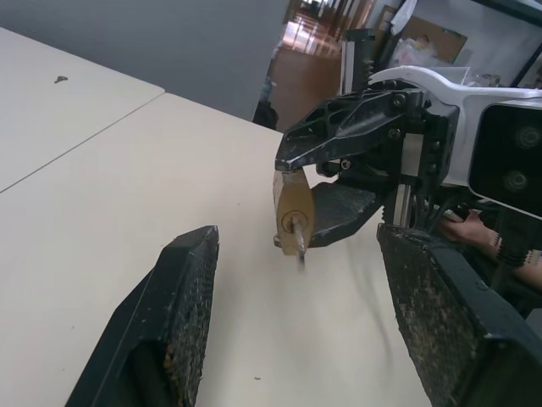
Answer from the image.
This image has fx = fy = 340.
camera depth of point column 483, row 287 (cm):
6.5
further back: point column 312, row 354 or point column 172, row 332:
point column 312, row 354
spatial distance point column 483, row 287 to point column 367, row 326 (cm):
23.0
additional distance point column 367, row 326 beyond point column 488, row 110 (cm):
14.4
front-most of point column 80, row 142, point column 401, row 246:
point column 401, row 246
